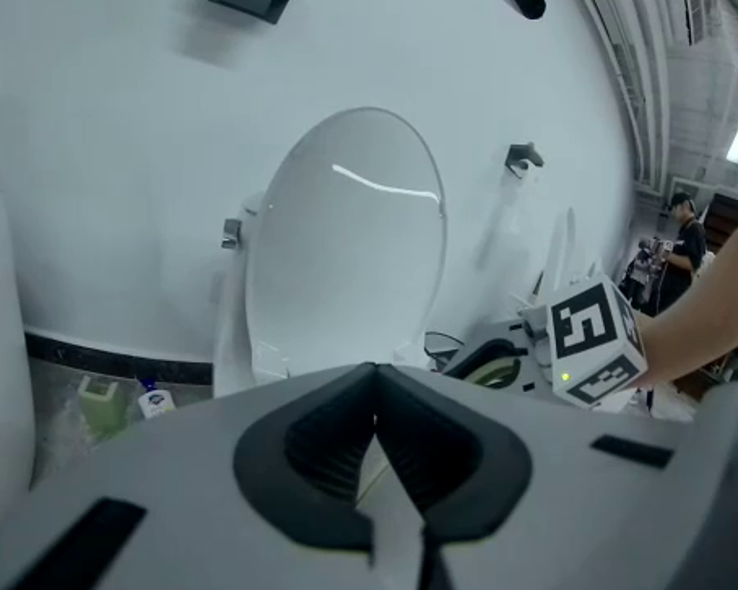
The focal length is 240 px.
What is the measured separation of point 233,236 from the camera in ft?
0.96

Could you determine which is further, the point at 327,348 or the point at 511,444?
the point at 327,348

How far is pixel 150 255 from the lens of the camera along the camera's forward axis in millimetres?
461

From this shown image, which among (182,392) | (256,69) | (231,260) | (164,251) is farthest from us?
(182,392)

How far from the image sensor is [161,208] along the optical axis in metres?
0.43

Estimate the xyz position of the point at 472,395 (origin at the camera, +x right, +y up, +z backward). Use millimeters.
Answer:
(37, -37, -84)

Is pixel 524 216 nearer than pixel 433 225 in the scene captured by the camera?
No

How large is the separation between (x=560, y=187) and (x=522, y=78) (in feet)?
2.47

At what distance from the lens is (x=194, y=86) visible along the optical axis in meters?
0.33

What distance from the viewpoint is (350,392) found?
0.323 ft

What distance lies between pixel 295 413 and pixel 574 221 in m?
1.44

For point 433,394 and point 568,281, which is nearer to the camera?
point 433,394

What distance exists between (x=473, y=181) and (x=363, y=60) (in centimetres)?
57.7

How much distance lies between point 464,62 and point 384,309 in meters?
0.84

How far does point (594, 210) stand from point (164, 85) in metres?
2.84

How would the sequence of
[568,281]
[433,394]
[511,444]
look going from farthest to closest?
[568,281], [433,394], [511,444]

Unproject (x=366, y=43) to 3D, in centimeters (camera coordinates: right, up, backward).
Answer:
(-0.7, 63.2, -42.2)

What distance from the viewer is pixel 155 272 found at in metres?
0.48

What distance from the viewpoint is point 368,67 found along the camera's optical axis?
46.0cm

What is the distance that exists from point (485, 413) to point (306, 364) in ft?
1.14

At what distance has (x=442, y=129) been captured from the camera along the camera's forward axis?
64.8 cm

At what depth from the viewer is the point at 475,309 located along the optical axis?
3.973 feet

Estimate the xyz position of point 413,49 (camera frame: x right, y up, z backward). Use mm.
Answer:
(130, 684, -474)
